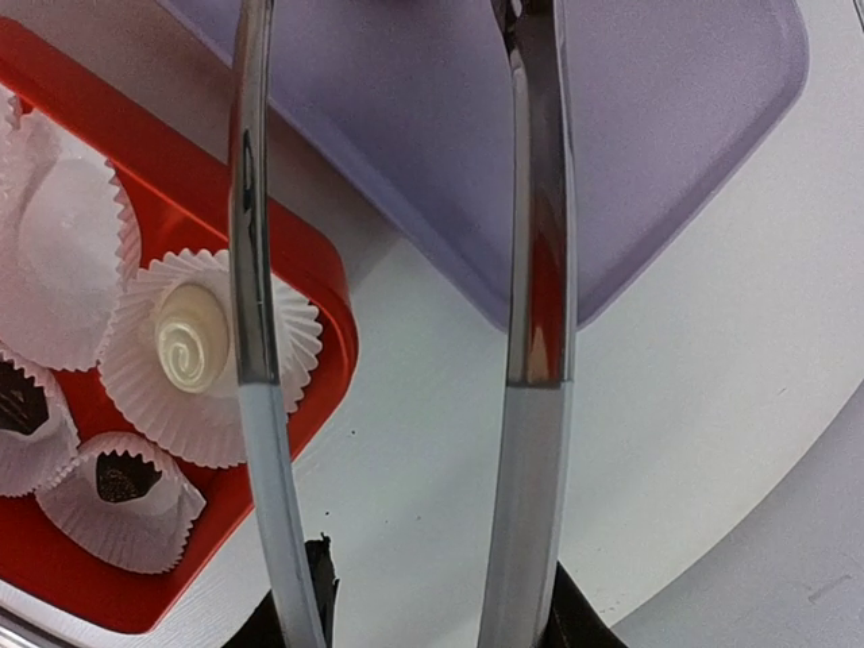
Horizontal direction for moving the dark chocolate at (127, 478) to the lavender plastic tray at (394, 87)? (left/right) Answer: right
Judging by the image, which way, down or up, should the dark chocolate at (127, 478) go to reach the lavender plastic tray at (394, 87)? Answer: up
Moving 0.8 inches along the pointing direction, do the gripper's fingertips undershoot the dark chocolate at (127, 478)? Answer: yes
